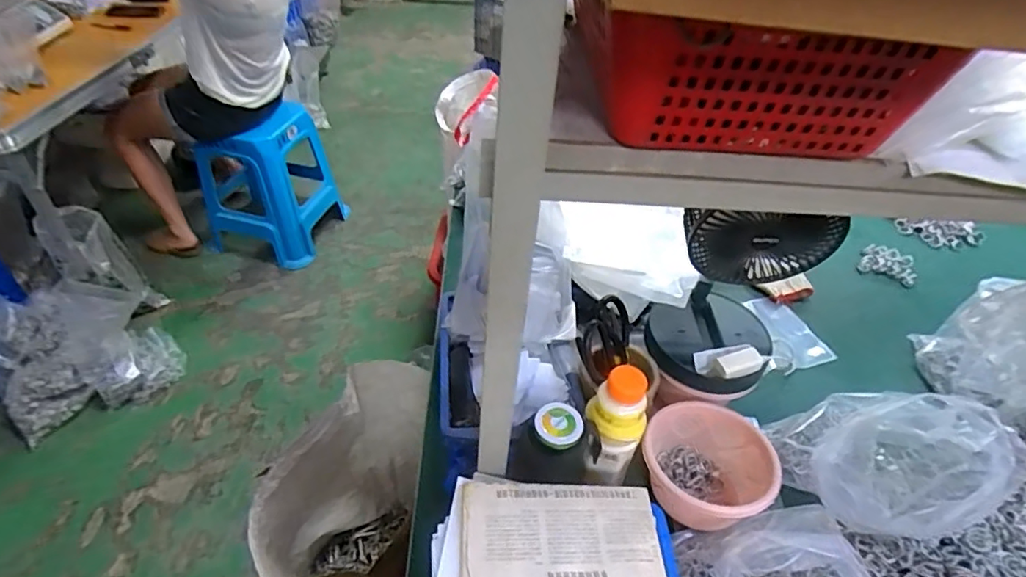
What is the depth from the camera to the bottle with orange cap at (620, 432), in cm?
61.1
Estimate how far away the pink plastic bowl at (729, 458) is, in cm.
66.0
